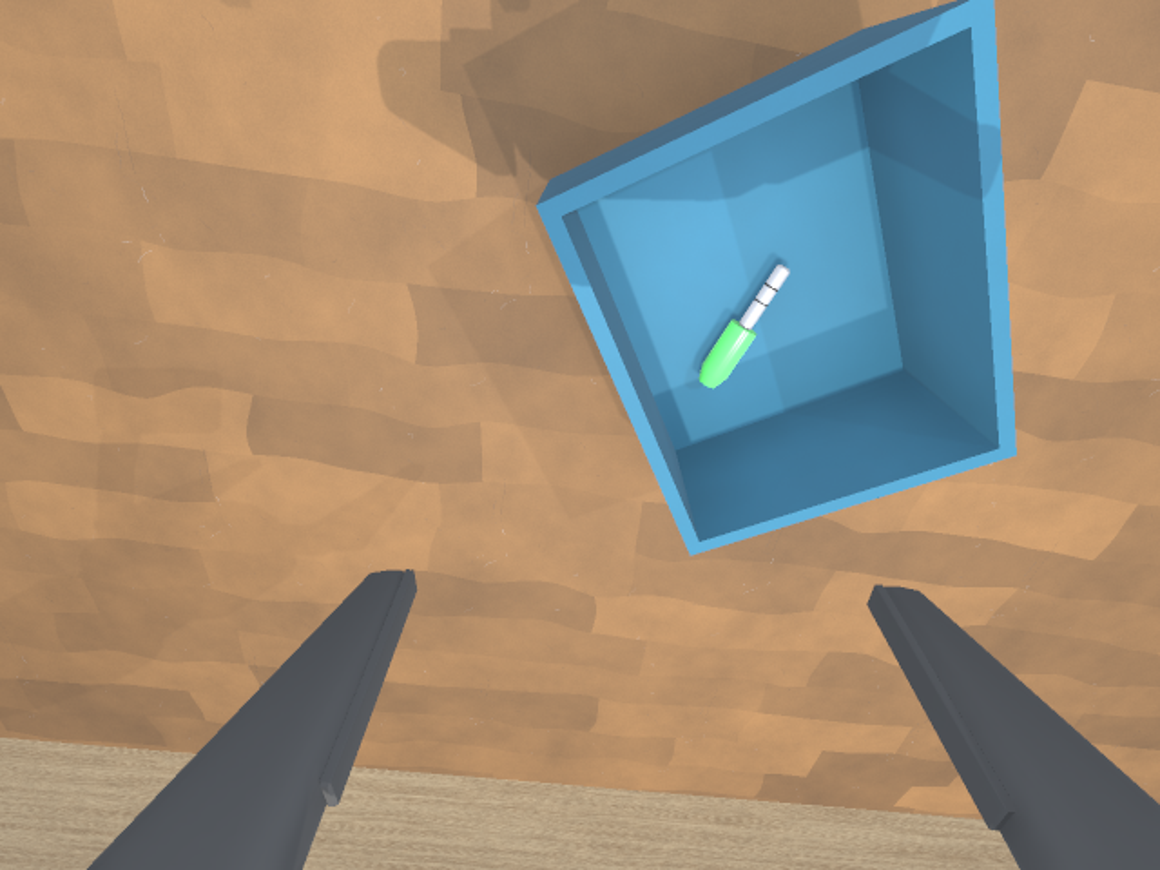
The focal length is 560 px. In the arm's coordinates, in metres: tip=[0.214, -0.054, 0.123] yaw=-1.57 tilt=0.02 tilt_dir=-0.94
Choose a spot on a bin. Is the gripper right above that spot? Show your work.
Bin: at (858, 294)
Where the gripper would land: (613, 343)
Error right in the picture: about 0.113 m
Error up in the picture: about -0.001 m
Picture right, in the arm's axes = (cos(yaw), sin(yaw)) = (cos(-1.57), sin(-1.57)) = (0.001, -1.000)
Picture up, in the arm's axes = (-sin(yaw), cos(yaw)) = (1.000, 0.001)
Move = error right * picture right + error up * picture up = 0.113 * (0.001, -1.000) + (-0.001) * (1.000, 0.001) = (-0.001, -0.113) m
Goal = tip + move = (0.214, -0.054) + (-0.001, -0.113) = (0.213, -0.167) m
Distance to move = sqrt((-0.001)^2 + (-0.113)^2) = 0.113 m
Lined up (within 0.02 m)? 0.113 >= 0.02, so no
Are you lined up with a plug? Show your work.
Plug: at (740, 334)
Where the gripper would land: (613, 343)
Error right in the picture: about 0.059 m
Error up in the picture: about -0.016 m
Picture right, in the arm's axes = (cos(yaw), sin(yaw)) = (cos(-1.57), sin(-1.57)) = (0.001, -1.000)
Picture up, in the arm's axes = (-sin(yaw), cos(yaw)) = (1.000, 0.001)
Move = error right * picture right + error up * picture up = 0.059 * (0.001, -1.000) + (-0.016) * (1.000, 0.001) = (-0.016, -0.059) m
Goal = tip + move = (0.214, -0.054) + (-0.016, -0.059) = (0.198, -0.113) m
Distance to move = sqrt((-0.016)^2 + (-0.059)^2) = 0.061 m
Lined up (within 0.02 m)? 0.061 >= 0.02, so no
